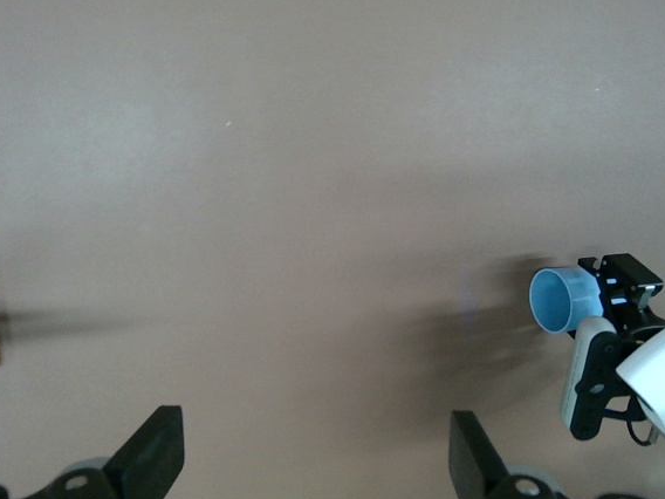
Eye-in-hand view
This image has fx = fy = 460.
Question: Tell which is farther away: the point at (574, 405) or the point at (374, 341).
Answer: the point at (374, 341)

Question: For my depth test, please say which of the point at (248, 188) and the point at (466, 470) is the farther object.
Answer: the point at (248, 188)

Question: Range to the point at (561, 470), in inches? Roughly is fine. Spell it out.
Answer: twenty-five inches

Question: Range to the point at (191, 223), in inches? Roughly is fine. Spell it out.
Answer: twenty inches

